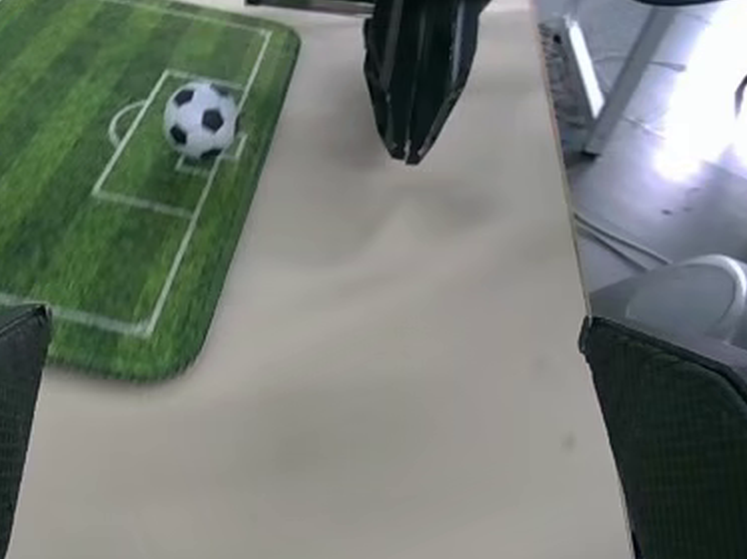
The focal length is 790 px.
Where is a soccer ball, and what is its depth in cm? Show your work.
Pixel: (202, 112)
Edge pixels: (200, 82), (200, 160)
Span in the image = 160 - 82 = 78 px
Actual span: about 2.2 cm
Depth = focal length * actual span / span in the image = 790 * 2.2 / 78 = 22.3 cm
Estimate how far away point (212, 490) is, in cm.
15.3
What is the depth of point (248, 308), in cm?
19.3
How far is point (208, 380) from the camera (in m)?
0.174
